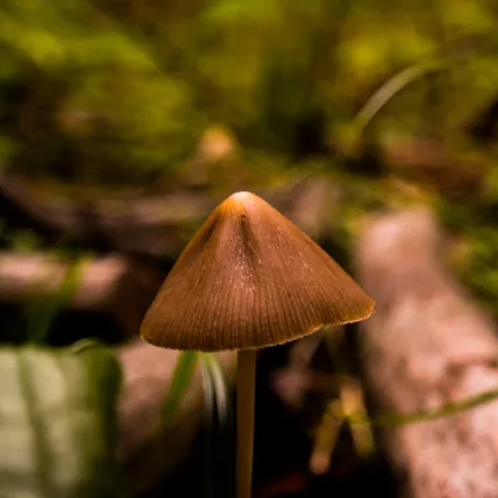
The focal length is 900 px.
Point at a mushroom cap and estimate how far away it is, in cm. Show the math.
Position in the image: (250, 283)
Edge pixels: (151, 304), (345, 273)
Size in pixels = √((345 − 151)² + (304 − 273)²) = 196 px
Physical size ≈ 2.0 cm
Depth = focal length × physical size ÷ size in pixels = 900 × 2.0 ÷ 196 = 9.2 cm
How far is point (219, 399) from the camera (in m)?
0.104
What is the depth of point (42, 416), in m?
0.102
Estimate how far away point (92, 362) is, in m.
0.105
